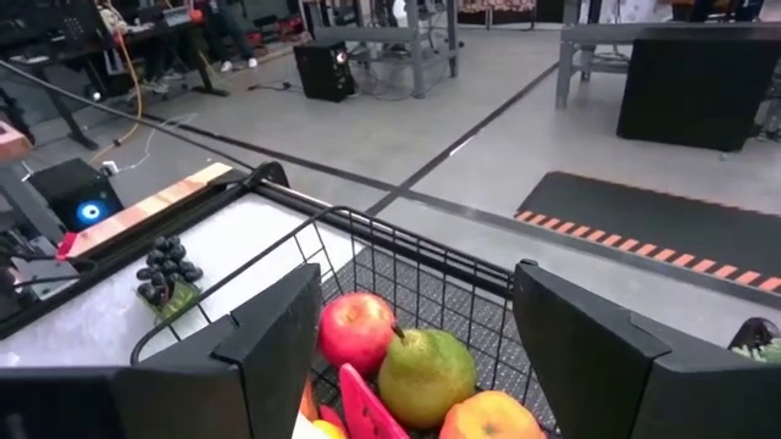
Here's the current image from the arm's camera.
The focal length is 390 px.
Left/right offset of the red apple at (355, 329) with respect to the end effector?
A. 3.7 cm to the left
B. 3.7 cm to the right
A
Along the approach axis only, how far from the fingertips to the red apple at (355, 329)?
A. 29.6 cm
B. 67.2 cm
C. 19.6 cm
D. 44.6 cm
C
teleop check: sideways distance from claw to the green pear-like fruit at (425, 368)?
1.9 cm to the right
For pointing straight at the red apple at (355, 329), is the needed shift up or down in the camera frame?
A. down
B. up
A
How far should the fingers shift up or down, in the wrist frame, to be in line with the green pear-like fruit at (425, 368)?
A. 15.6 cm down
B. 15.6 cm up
A
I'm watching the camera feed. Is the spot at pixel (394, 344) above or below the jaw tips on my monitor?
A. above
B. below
B
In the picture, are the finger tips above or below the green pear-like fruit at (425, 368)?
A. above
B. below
A
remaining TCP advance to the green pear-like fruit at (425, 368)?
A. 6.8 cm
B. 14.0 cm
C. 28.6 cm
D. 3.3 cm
B
